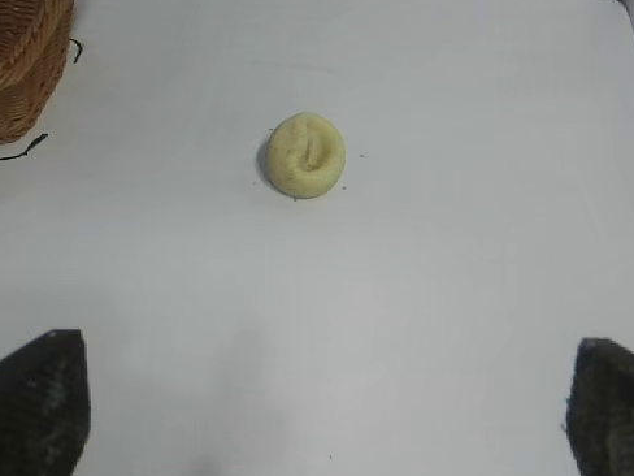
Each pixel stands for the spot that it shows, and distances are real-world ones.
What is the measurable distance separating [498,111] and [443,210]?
0.13m

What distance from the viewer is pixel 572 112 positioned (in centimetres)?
55.9

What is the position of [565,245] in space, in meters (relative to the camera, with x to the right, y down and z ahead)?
(0.176, 0.005, 0.469)

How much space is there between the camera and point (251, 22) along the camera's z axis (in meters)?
0.64

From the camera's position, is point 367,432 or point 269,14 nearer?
point 367,432

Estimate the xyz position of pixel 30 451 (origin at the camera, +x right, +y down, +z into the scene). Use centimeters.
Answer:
(-4.2, 3.2, 10.2)

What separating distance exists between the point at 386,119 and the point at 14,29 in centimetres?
33.6

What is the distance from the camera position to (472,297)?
44.0 centimetres

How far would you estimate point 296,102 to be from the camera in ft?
1.84

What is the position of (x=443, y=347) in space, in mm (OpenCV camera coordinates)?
(79, 68, 417)

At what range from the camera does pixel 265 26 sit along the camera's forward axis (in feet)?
2.08

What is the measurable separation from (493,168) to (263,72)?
21.9 cm

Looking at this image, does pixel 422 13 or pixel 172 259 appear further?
pixel 422 13

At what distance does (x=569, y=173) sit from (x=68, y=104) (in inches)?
16.05

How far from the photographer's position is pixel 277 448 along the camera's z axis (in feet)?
1.24

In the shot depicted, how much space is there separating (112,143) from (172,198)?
7.8cm

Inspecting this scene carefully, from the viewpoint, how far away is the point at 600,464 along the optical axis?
0.11m

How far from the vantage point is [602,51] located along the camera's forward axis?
61.5 cm

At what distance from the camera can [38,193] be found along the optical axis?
491mm

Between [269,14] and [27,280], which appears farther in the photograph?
[269,14]

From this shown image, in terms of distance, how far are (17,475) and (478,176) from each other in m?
0.45
